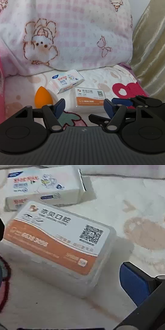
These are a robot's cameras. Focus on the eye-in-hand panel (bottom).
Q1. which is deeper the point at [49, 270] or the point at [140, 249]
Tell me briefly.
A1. The point at [140, 249] is the farther one.

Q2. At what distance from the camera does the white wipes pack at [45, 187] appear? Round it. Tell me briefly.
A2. The depth is 9 inches.

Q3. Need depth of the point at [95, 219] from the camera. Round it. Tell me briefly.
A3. The depth is 9 inches.

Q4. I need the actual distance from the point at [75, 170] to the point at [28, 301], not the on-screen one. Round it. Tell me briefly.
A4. Looks like 6 inches.

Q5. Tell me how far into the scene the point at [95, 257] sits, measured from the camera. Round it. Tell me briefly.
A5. 6 inches from the camera.

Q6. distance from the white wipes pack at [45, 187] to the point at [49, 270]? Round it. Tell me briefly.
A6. Around 4 inches.

